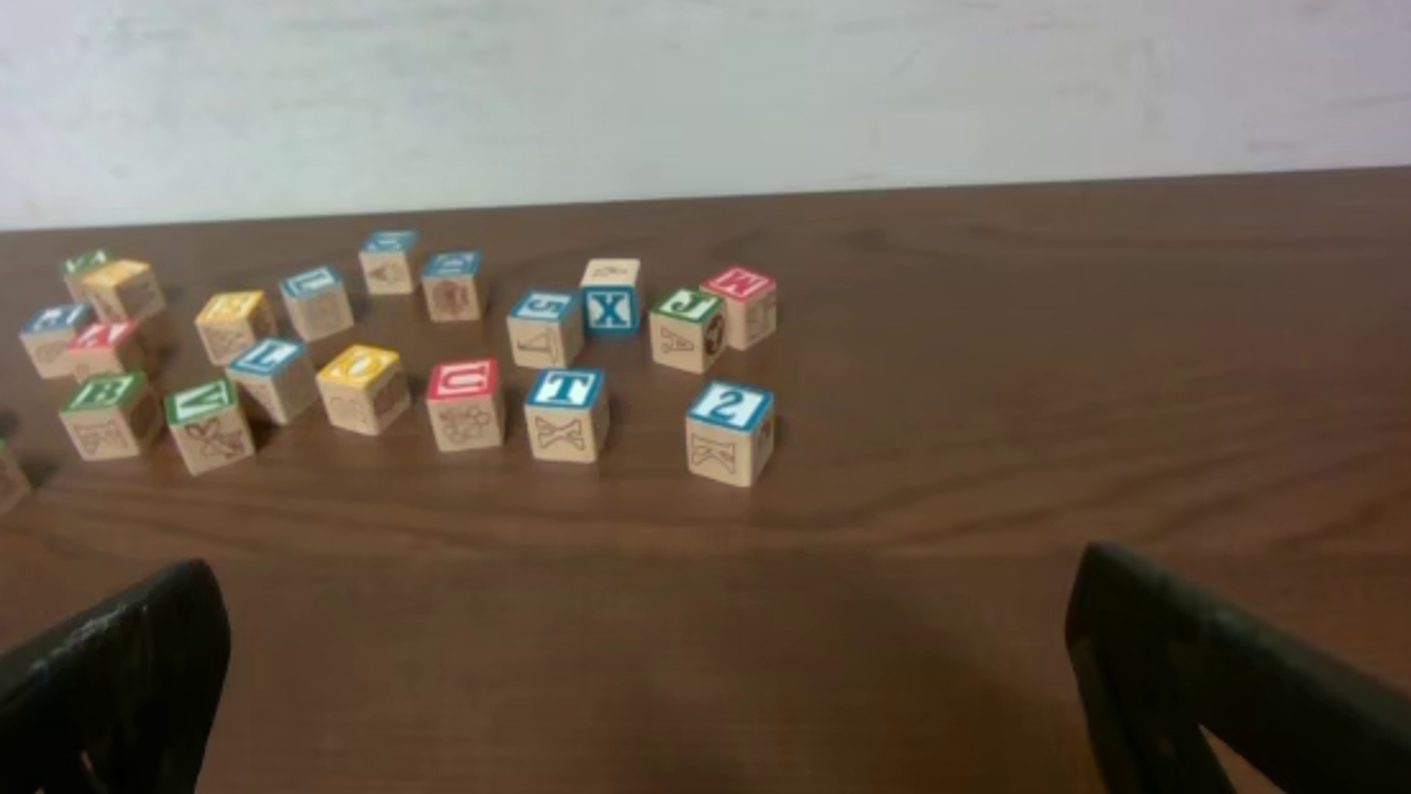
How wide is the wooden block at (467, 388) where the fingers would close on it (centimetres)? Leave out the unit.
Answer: 3.2
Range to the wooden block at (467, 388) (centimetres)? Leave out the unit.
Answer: 37.7
